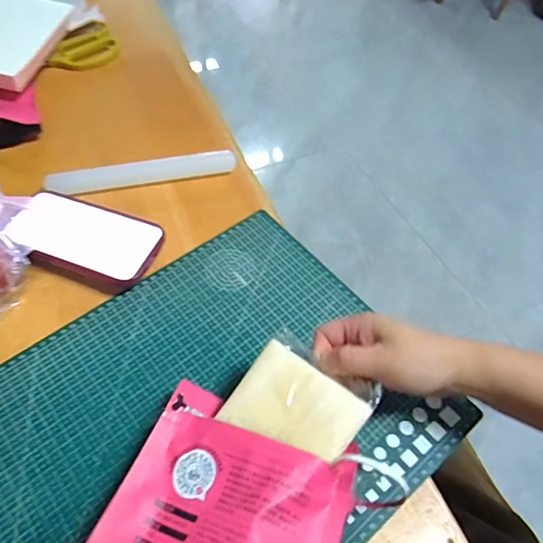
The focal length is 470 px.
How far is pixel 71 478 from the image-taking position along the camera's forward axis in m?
0.360

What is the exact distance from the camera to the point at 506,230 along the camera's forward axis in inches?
58.92

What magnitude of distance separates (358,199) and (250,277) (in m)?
1.127

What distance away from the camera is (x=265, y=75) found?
6.052 feet

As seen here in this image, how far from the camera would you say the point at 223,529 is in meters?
0.298

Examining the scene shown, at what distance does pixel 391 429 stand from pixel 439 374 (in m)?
0.086

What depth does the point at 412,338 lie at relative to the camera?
1.153 ft

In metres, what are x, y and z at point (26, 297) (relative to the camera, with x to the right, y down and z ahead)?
(-0.242, 0.025, 0.443)

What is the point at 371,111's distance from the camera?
71.26 inches

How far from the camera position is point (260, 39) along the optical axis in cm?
234.5

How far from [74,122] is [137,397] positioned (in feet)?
1.278

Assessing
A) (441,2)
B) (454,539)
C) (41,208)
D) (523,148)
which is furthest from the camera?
(441,2)

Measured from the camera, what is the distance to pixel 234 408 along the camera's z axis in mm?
352

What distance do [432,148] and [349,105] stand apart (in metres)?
0.344

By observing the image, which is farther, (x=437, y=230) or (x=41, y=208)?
(x=437, y=230)

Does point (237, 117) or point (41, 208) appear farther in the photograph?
point (237, 117)

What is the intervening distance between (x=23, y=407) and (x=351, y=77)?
6.754 feet

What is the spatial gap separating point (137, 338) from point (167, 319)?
33mm

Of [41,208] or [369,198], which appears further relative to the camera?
[369,198]

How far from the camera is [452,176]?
1.648 m

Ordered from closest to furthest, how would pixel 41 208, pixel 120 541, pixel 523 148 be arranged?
pixel 120 541, pixel 41 208, pixel 523 148

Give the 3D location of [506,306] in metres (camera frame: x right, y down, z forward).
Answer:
(0.666, 0.098, 1.387)

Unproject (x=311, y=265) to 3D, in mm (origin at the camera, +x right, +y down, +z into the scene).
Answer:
(40, -8, 492)
